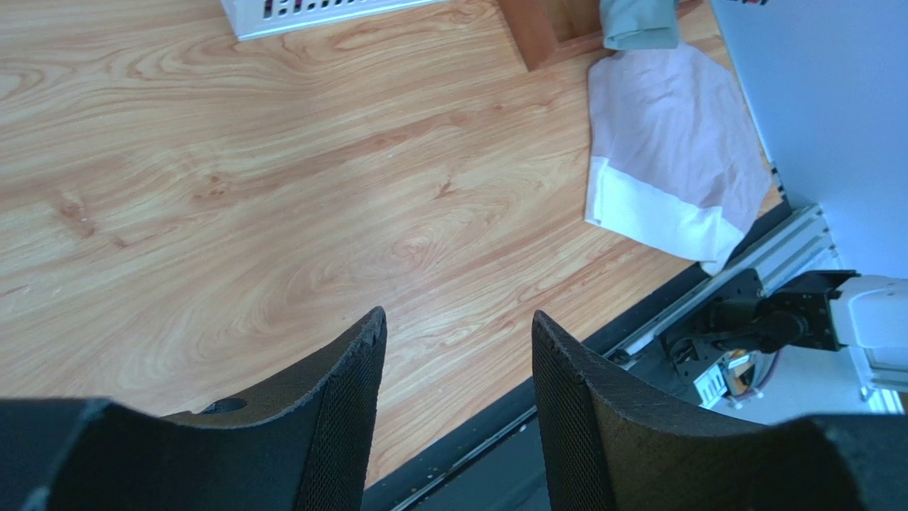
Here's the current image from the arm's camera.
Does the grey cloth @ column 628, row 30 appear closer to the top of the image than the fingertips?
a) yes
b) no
a) yes
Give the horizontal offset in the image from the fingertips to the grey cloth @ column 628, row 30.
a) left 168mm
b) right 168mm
b) right 168mm
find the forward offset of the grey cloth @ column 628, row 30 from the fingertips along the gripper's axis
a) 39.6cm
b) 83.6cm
a) 39.6cm
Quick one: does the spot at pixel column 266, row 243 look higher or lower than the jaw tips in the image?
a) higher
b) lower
a) higher
